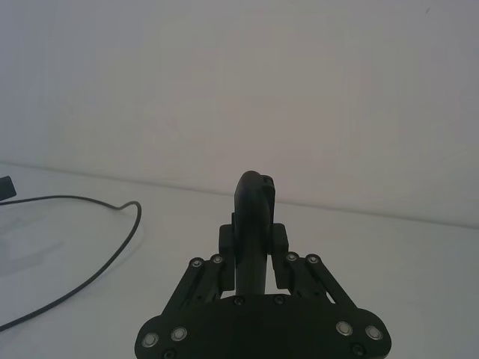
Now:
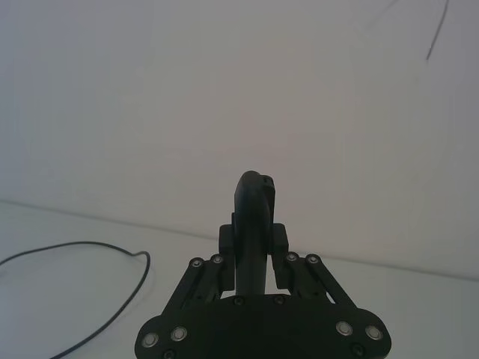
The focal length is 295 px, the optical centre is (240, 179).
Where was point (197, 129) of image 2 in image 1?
[189, 72]
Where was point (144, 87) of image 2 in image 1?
[130, 23]
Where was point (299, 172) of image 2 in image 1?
[299, 118]
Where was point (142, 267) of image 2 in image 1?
[130, 221]
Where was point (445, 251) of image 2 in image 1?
[443, 200]
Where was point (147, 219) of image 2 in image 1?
[135, 174]
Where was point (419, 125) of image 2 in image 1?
[428, 64]
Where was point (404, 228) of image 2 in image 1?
[404, 177]
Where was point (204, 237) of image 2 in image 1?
[196, 191]
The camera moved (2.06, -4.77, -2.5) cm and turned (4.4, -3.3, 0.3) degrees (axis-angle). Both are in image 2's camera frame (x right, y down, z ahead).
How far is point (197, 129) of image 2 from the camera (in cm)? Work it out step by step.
In image 1: (189, 72)
Lens distortion: small
Without the rotation = (189, 72) rotated by (-4.4, 3.3, -0.3) degrees = (207, 98)
Disparity in y = 98 - 129 = -31 px
Pixels from centre = 98 - 179 = -81 px
Depth = (focal length · move down - pixels from centre · move ahead) / disparity = (295 · (-4.77) - (-81) · (-2.5)) / (-31) = (-1407.15 - 202.5) / (-31) = -1609.65 / (-31) = 51.9 cm
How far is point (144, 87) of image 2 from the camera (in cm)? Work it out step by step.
In image 1: (130, 23)
Lens distortion: small
Without the rotation = (130, 23) rotated by (-4.4, 3.3, -0.3) degrees = (152, 54)
Disparity in y = 54 - 87 = -33 px
Pixels from centre = 54 - 179 = -125 px
Depth = (focal length · move down - pixels from centre · move ahead) / disparity = (295 · (-4.77) - (-125) · (-2.5)) / (-33) = (-1407.15 - 312.5) / (-33) = -1719.65 / (-33) = 52.1 cm
